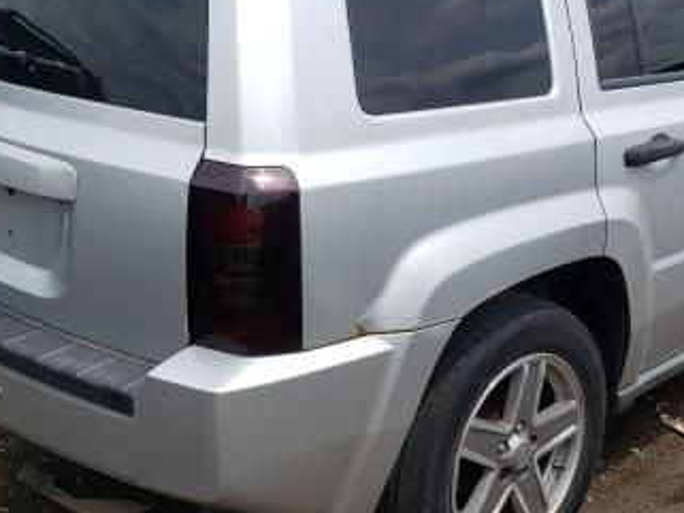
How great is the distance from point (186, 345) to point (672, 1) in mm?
1854

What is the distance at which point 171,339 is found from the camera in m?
2.37

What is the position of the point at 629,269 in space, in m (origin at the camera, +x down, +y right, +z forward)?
(0.04, 0.81, 3.04)

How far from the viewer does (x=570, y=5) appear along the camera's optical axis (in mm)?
2839

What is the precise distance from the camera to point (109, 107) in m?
2.47

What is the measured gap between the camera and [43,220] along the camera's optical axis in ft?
8.56

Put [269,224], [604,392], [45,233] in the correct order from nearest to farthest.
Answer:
[269,224] → [45,233] → [604,392]

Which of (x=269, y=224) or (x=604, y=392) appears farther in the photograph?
(x=604, y=392)

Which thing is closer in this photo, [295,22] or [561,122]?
[295,22]

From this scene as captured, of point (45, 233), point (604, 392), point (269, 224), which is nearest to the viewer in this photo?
point (269, 224)

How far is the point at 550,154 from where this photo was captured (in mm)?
2728

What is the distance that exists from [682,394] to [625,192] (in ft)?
5.05

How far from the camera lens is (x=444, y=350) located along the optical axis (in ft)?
8.47

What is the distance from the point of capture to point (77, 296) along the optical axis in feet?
8.31

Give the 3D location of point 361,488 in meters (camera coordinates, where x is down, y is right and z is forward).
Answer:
(0.53, 0.05, 2.52)

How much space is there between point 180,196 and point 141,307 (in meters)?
0.28

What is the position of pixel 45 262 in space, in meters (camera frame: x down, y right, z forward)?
(0.01, -0.68, 2.62)

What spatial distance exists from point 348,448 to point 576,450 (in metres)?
0.97

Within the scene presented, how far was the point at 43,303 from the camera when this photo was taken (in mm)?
2632

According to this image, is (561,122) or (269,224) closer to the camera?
(269,224)

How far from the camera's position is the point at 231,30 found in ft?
7.40

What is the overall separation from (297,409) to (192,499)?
1.00ft

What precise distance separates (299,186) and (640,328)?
141 cm
